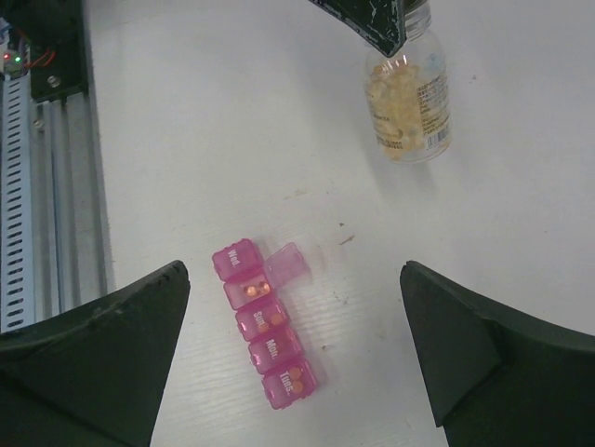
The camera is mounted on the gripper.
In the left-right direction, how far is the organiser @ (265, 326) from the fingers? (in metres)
Best guess: 0.027 m to the left.
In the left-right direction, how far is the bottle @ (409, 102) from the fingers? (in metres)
Best guess: 0.069 m to the right.
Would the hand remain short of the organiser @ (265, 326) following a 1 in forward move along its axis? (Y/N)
Y.
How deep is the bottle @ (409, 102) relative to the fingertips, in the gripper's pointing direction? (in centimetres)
It's 11.6 cm.
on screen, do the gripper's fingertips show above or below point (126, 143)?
In the frame, the gripper's fingertips are below point (126, 143).
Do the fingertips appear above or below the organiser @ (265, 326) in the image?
The fingertips appear above the organiser @ (265, 326) in the image.
